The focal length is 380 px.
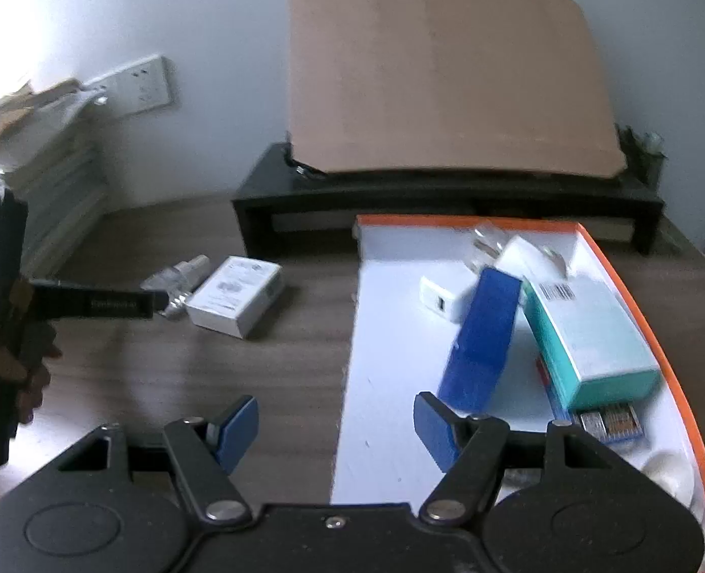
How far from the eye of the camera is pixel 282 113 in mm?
502

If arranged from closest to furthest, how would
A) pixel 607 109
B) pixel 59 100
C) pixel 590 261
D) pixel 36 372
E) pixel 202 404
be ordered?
pixel 36 372 < pixel 202 404 < pixel 590 261 < pixel 607 109 < pixel 59 100

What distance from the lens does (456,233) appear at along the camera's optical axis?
0.35 metres

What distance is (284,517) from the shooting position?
5.3cm

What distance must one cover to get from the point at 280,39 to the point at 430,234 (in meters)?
0.35

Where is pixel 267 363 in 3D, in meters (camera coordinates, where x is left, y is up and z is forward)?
(0.066, -0.059, 0.285)

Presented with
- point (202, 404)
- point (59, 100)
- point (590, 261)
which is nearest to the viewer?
point (202, 404)

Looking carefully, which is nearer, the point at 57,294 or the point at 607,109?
the point at 57,294

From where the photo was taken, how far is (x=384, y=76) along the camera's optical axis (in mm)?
364

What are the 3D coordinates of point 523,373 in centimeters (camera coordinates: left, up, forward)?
(-12.6, -6.2, 25.3)

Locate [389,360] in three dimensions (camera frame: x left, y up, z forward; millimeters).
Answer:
(-28, -55, 277)

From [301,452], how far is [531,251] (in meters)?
0.23

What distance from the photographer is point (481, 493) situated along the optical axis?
59mm

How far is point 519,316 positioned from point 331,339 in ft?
0.53

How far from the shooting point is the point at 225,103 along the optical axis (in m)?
0.49

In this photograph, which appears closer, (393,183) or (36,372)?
(36,372)

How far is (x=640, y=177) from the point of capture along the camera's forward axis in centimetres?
44.1

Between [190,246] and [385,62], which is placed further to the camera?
[190,246]

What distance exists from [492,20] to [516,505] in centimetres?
48.7

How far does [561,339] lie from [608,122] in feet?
1.06

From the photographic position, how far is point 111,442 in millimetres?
69

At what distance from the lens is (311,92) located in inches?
14.61

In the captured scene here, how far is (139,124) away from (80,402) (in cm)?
45.6
